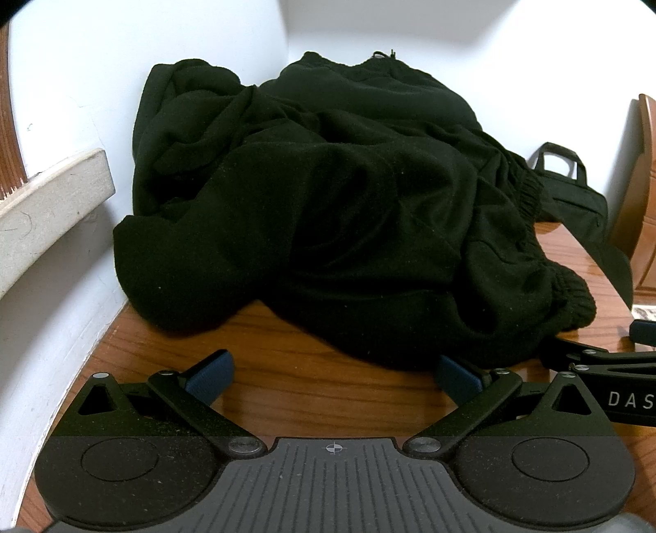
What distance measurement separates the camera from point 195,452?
54 mm

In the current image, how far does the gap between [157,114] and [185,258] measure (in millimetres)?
118

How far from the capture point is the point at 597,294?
0.21m

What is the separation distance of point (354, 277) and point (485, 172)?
0.19 m

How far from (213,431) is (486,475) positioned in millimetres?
63

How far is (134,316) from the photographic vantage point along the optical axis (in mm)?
204

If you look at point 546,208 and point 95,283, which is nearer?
point 95,283

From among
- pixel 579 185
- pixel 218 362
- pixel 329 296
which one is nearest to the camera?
pixel 218 362

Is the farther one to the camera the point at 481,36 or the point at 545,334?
the point at 481,36

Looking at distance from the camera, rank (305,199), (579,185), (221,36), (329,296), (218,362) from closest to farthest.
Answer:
(218,362)
(305,199)
(329,296)
(221,36)
(579,185)

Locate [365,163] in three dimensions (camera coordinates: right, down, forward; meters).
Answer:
(0.016, -0.059, 0.147)

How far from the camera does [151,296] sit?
6.19 inches

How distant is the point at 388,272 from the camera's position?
0.16 m

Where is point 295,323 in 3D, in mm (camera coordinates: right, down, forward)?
(-25, 28, 201)

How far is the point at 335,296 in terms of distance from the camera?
0.18 meters

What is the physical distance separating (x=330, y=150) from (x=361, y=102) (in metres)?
0.28

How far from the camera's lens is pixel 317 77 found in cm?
37.8

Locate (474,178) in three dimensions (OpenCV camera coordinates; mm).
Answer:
(107, -78, 207)

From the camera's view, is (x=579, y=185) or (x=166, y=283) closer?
(x=166, y=283)

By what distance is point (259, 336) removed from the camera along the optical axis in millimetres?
193

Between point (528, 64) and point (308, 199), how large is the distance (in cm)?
69.0

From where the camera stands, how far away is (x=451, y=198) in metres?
0.18

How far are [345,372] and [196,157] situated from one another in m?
0.16
